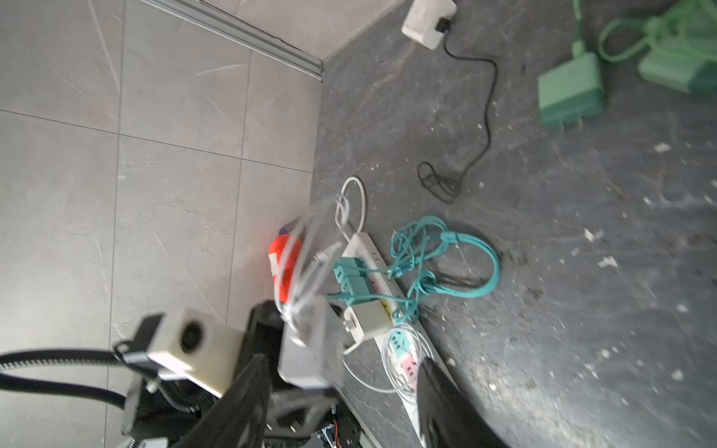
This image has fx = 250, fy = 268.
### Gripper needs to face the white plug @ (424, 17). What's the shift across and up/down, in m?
0.119 m right, 0.172 m up

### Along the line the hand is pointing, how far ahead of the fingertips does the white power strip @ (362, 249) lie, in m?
Approximately 0.321 m

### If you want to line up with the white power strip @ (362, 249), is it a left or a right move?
Right

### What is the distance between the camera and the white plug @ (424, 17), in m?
Approximately 0.356 m

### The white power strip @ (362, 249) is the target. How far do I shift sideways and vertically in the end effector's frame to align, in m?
0.036 m right, 0.155 m down

